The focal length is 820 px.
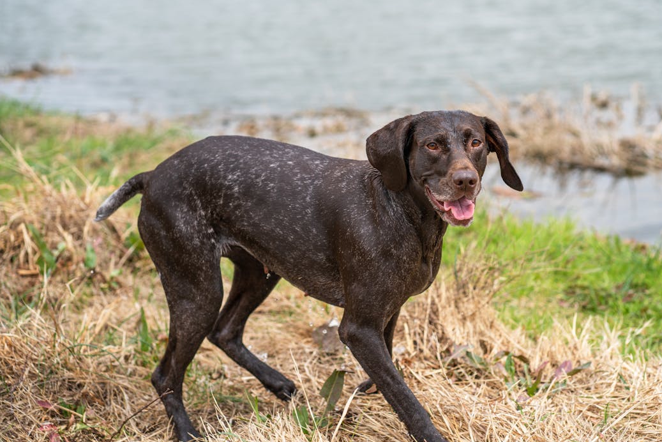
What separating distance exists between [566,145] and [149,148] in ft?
15.4

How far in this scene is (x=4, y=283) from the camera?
5.12m

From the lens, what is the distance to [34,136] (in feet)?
30.3

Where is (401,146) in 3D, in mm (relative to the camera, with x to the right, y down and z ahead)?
(289, -304, 3354)

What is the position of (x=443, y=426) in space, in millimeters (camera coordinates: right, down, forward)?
(520, 954, 3797)

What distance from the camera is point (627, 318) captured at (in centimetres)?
554

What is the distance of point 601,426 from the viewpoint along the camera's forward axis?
3773 millimetres

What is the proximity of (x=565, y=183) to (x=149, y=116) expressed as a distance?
21.3 feet

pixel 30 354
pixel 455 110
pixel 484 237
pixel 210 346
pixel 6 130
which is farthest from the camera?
pixel 6 130

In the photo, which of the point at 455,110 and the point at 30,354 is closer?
the point at 455,110

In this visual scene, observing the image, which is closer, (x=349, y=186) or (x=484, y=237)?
(x=349, y=186)

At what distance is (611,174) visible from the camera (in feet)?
29.9

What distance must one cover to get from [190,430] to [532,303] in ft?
8.83

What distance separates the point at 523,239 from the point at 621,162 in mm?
3278

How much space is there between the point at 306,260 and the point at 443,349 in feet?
3.90

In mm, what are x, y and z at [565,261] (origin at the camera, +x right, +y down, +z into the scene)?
(1788, 309, 6259)

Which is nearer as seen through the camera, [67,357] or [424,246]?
[424,246]

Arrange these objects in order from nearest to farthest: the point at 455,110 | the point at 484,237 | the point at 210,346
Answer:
the point at 455,110
the point at 210,346
the point at 484,237

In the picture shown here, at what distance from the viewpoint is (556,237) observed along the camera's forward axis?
21.5 ft

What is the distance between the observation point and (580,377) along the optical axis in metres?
4.41

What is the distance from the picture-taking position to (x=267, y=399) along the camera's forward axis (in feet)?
14.7

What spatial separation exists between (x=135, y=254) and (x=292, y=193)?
2.51 m

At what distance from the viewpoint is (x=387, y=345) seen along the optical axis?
4047 mm
